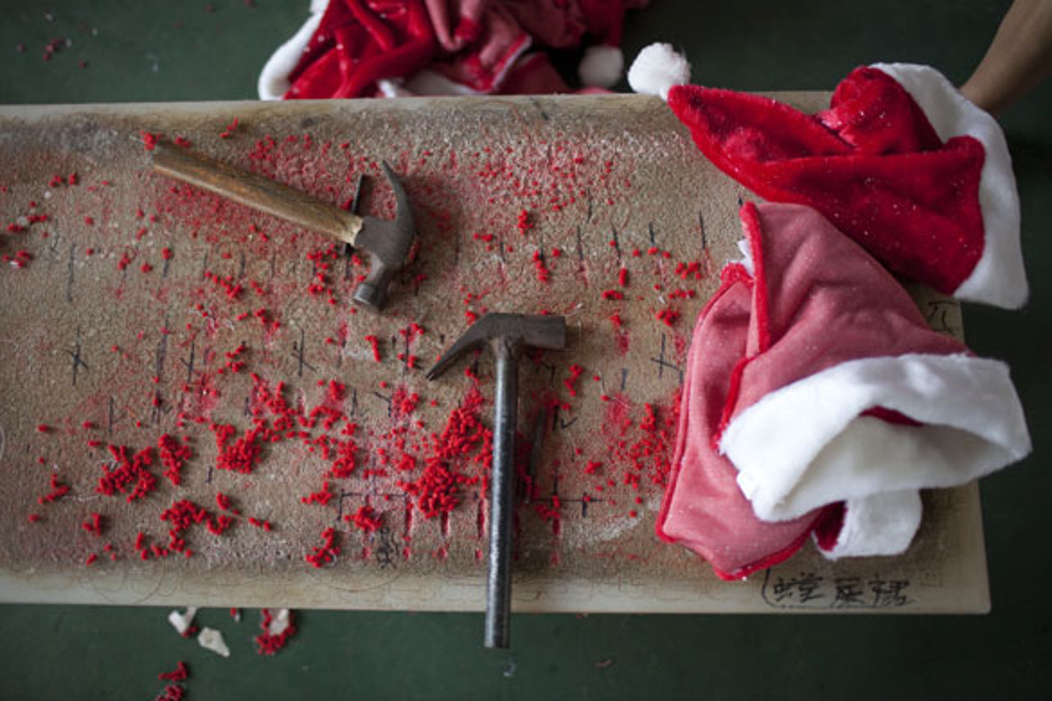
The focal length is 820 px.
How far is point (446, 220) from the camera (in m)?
0.756
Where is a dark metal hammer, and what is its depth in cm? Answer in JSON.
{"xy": [504, 441], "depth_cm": 67.9}
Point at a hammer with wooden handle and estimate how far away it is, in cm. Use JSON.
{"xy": [306, 212], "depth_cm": 71.6}
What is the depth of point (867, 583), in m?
0.686
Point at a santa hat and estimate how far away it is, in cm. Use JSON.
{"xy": [871, 168], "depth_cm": 67.2}
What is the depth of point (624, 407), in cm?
71.5
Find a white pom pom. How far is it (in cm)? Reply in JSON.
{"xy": [659, 70], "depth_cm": 75.3}
